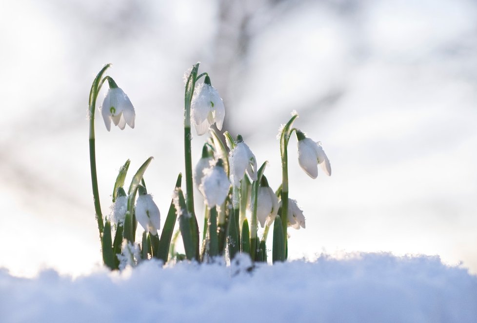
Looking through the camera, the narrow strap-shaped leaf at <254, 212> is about 45.1 centimeters away.
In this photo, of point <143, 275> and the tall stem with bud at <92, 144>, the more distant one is the tall stem with bud at <92, 144>.
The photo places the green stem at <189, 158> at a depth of 42.8 centimeters.
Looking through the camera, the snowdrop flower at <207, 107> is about 43.5 centimeters away.
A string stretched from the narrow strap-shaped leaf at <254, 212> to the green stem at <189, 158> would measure 5.2 centimeters.
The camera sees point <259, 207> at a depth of 45.7 centimeters.
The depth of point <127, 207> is 45.0 centimeters.
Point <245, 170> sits 43.2 centimeters from the camera.
